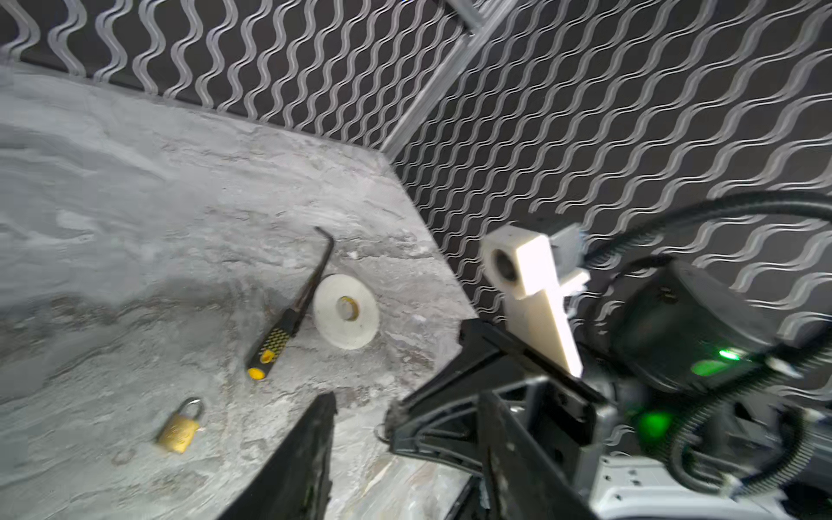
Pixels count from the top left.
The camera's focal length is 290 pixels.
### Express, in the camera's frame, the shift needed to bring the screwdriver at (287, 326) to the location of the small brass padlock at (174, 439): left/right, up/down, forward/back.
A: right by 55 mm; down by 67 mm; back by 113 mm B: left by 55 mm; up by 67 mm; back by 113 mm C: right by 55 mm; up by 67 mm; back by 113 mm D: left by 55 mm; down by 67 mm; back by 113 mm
D: left by 55 mm; down by 67 mm; back by 113 mm

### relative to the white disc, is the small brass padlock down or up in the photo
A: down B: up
A: down

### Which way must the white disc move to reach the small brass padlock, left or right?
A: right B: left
B: left

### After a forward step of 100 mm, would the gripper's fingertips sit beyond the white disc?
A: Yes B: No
B: No

